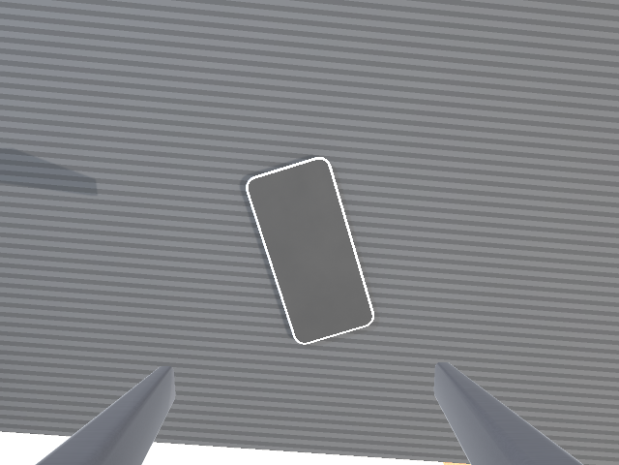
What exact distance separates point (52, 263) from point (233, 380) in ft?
0.622

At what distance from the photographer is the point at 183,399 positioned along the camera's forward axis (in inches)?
13.78

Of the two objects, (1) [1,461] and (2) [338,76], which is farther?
(1) [1,461]

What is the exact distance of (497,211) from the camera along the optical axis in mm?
332

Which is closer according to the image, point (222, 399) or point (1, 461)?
point (222, 399)

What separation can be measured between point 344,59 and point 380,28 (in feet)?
0.124

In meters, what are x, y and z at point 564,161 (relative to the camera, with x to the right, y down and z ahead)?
(0.220, -0.061, 0.328)

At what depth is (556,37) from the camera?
0.314 meters

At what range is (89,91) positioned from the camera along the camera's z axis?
0.314 meters

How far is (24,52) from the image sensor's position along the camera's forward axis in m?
0.310

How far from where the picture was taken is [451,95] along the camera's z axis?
31.9cm

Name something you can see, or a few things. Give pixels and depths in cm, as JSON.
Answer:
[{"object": "phone", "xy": [310, 250], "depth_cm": 32.6}]

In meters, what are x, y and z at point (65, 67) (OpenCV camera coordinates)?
(-0.200, -0.135, 0.311)

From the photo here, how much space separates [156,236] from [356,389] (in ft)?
0.745

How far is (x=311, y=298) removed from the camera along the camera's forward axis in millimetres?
331

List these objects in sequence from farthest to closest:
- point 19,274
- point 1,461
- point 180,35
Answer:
point 1,461
point 19,274
point 180,35

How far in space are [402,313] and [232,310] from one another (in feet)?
0.502

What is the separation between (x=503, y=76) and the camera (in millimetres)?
318
